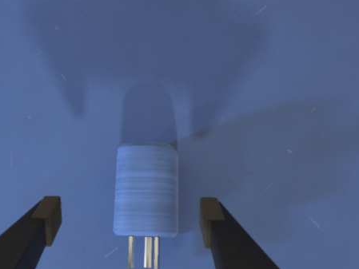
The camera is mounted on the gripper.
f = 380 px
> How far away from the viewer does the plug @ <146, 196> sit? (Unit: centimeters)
Depth: 18.2 cm.
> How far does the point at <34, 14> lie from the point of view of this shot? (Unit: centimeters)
About 26.1 cm.
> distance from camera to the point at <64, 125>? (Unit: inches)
Roughly 9.3 in from the viewpoint.
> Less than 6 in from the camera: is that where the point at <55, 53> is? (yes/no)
No.
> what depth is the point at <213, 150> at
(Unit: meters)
I'd say 0.223 m.
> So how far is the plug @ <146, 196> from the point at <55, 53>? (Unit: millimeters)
Approximately 128 mm.
